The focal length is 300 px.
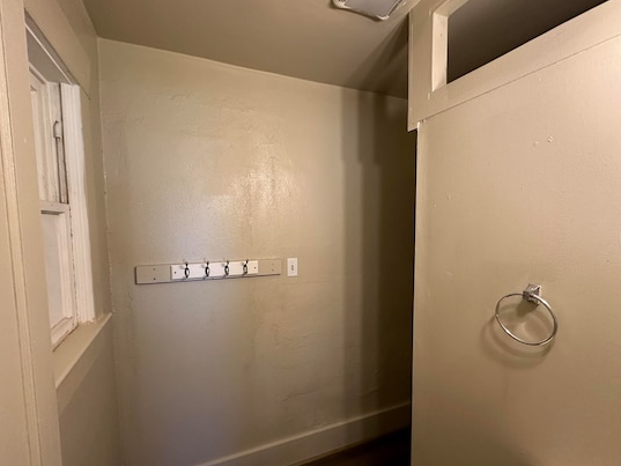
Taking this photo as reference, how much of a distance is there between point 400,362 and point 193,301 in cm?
158

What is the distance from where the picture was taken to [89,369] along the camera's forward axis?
1.05m

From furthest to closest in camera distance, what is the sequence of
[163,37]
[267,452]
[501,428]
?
[267,452] → [163,37] → [501,428]

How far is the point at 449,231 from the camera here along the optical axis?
1171mm

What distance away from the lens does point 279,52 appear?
1.57m

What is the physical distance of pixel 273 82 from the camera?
69.8 inches

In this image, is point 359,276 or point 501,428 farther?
point 359,276

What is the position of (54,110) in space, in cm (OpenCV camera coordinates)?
(-92, -44, 109)

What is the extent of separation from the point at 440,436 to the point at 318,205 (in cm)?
132

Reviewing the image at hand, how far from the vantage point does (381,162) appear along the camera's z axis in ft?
6.89

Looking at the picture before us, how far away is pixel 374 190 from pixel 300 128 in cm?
65

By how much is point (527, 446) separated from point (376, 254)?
1.32m

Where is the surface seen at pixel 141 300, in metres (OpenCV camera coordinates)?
(-0.87, 0.35, 1.50)

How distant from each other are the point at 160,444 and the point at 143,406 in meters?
0.24

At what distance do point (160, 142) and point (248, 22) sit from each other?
0.69 m

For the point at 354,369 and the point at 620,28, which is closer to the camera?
the point at 620,28

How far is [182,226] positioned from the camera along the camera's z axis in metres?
1.57

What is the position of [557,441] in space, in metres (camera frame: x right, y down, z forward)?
(0.71, 0.60, 0.84)

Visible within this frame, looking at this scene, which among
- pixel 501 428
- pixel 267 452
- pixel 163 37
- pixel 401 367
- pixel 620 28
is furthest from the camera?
pixel 401 367

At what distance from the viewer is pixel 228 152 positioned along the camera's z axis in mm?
1662

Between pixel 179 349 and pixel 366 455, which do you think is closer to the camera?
pixel 179 349

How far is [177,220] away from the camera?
1.56 meters

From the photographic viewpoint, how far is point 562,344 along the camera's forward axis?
2.76ft
